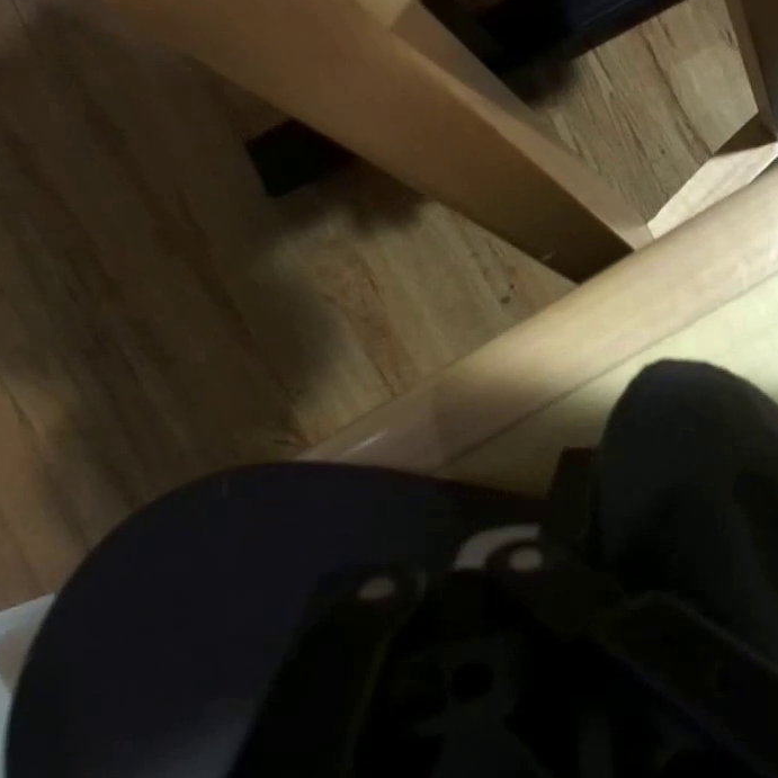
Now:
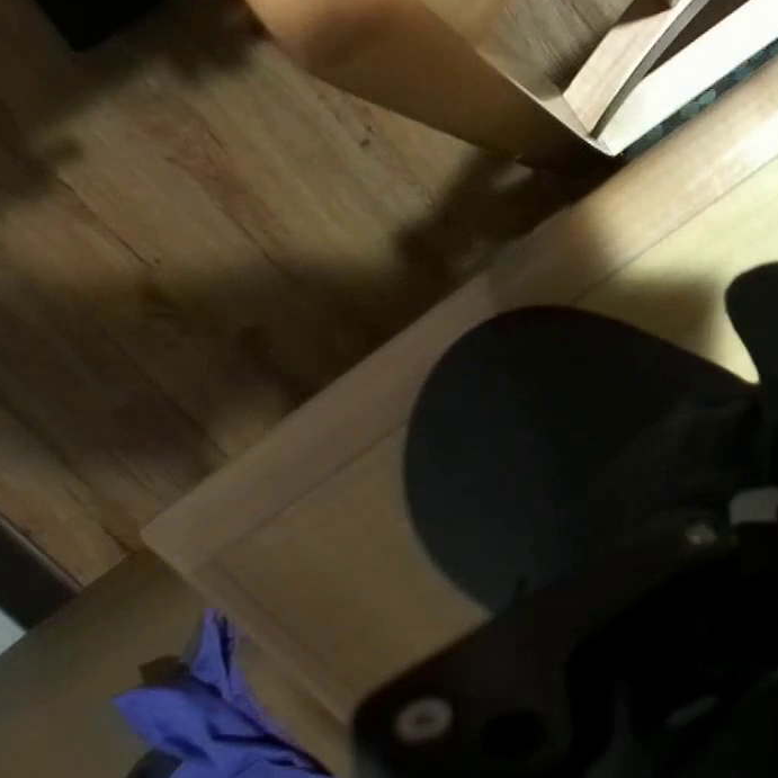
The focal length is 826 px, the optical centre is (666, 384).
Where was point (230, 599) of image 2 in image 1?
hidden
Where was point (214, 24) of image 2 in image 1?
[393, 183]
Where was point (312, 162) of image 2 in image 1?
[454, 314]
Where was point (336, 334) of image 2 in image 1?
hidden
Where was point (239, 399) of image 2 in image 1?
hidden
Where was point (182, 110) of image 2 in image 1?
[350, 256]
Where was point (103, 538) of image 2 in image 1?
hidden
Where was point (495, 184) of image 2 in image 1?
hidden
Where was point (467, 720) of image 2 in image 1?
on the gripper
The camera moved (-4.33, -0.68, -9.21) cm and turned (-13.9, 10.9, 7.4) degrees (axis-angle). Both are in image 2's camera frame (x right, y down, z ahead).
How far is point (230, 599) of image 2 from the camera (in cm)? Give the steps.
In image 1: hidden, so can't triangulate
Depth by eye ≈ 32.5 cm
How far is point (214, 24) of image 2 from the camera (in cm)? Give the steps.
In image 1: (393, 183)
Lens distortion: small
With the camera's turn undone = (393, 183) rotated by (13.9, -10.9, -7.4) degrees = (123, -22)
Parallax in x = 123 - 214 = -91 px
Pixels from centre = 123 - 666 = -543 px
Depth = (focal length · move right - pixels from centre · move ahead) / parallax = (826 · (-4.33) - (-543) · (-9.21)) / (-91) = (-3576.58 - 5001.03) / (-91) = -8577.61 / (-91) = 94.3 cm
